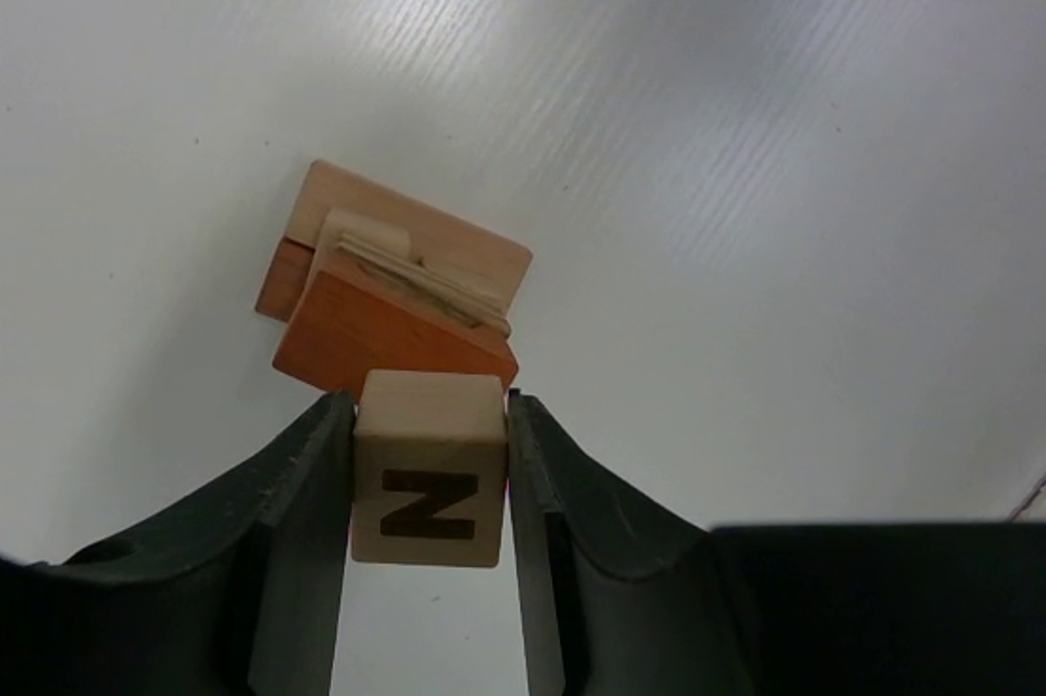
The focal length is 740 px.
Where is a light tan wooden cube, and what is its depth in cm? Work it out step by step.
Location: (428, 428)
Endpoints: (425, 564), (433, 373)
Apparent span = sqrt((433 - 425)^2 + (564 - 373)^2) = 191 px
Real span: about 3.9 cm
Distance from the camera = focal length * real span / apparent span = 740 * 3.9 / 191 = 15.1 cm
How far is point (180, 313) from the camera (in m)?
0.289
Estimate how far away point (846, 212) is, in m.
0.307
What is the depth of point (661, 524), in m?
0.080
